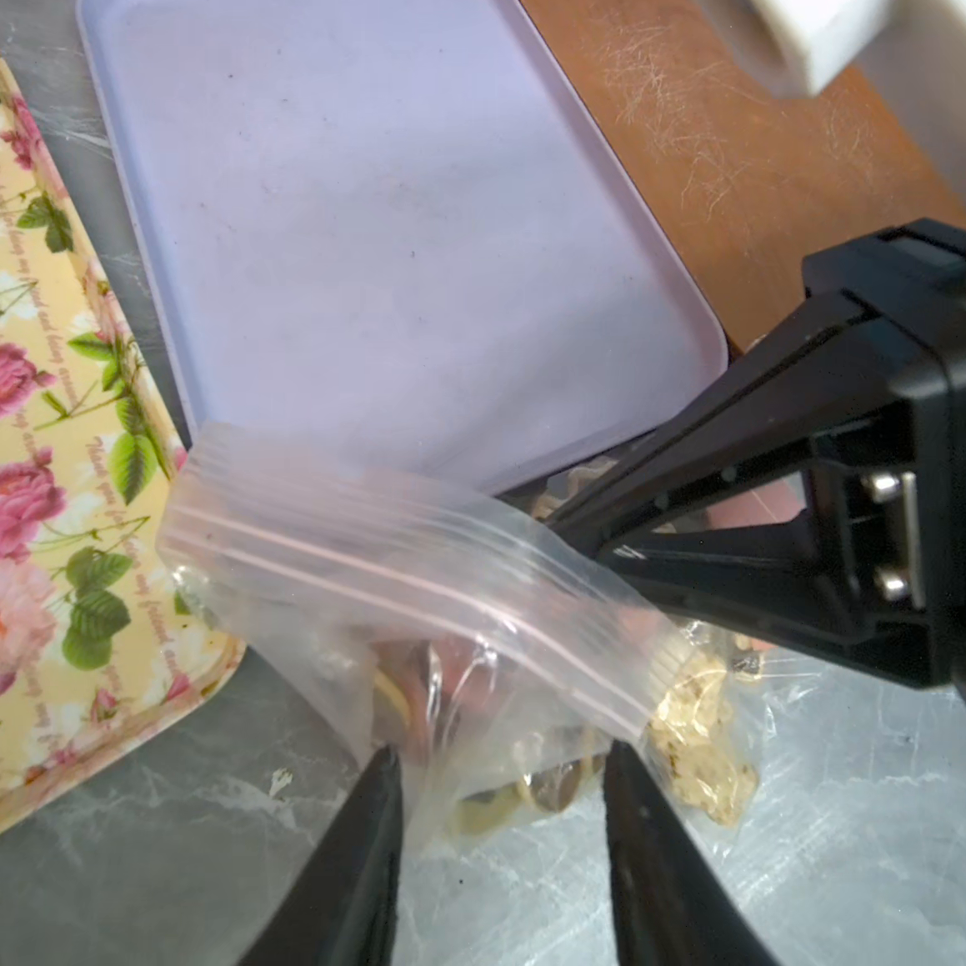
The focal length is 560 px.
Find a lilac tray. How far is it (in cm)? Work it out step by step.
Position in the image: (427, 297)
Opposite edges: (148, 273), (607, 147)
Size in pixels = √((607 - 148)² + (273 - 147)²) = 476 px
Real size ≈ 22.4 cm
Depth = focal length · real size / size in pixels = 560 · 22.4 / 476 = 26.4 cm
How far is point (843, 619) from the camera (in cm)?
11.4
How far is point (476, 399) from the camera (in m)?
0.232
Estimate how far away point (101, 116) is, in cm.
25.7
